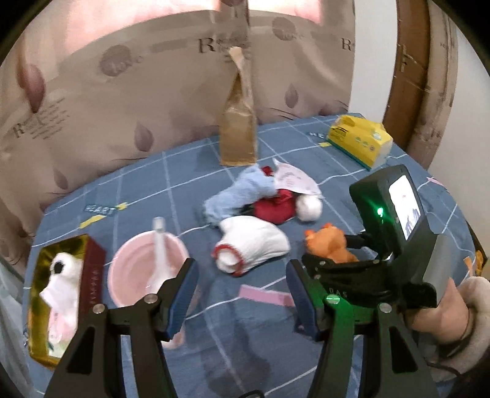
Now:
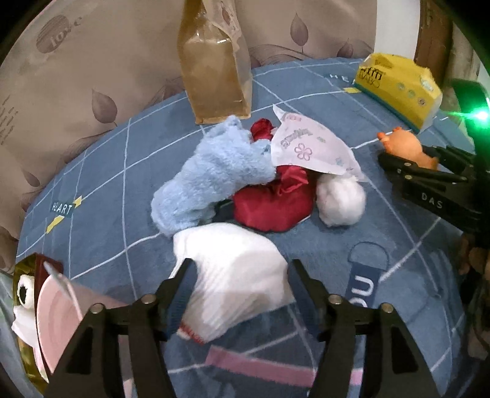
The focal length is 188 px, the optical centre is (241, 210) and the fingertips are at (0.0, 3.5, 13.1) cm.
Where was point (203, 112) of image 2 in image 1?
[227, 157]
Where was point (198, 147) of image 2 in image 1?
[241, 177]
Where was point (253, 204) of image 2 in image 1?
[264, 207]
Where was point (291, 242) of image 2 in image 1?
[283, 229]
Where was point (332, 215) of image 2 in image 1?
[304, 215]
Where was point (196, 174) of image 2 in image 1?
[241, 187]
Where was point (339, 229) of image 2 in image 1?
[308, 223]
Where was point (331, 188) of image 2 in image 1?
[304, 201]
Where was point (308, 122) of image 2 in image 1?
[292, 169]
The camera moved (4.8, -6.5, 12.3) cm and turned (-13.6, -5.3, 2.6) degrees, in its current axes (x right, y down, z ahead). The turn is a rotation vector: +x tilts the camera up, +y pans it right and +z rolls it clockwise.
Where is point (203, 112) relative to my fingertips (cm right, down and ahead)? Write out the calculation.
Match in image 1: (227, 157)
Lens distortion: too large to triangulate
Depth ~ 22.4 cm
Right of the camera ~ -5.1 cm
Down from the camera ~ -13.1 cm
From the fingertips = (right, down, depth) - fingertips = (-5.1, -13.1, 22.4) - (0.0, 3.5, 13.1) = (-5.1, -16.6, 9.3) cm
Between the fingers? no
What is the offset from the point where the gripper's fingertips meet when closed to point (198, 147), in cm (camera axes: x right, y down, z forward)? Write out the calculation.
Match in image 1: (241, 177)
Lens distortion: small
Without the rotation = (241, 177) rotated by (13.6, 5.3, -2.6) degrees = (256, 127)
Parallax in x = 256 - 198 = 58 px
Pixels from centre = 256 - 241 = 15 px
Depth = (focal length * move right - pixels from centre * move ahead) / parallax = (188 * 4.8 - 15 * 12.3) / 58 = (902.4 - 184.5) / 58 = 717.9 / 58 = 12.4 cm
Right of the camera ~ -3.0 cm
Down from the camera ~ -4.4 cm
From the fingertips = (right, down, depth) - fingertips = (-3.0, -4.4, 12.4) - (0.0, 3.5, 13.1) = (-3.0, -7.9, -0.7) cm
Between the fingers? no
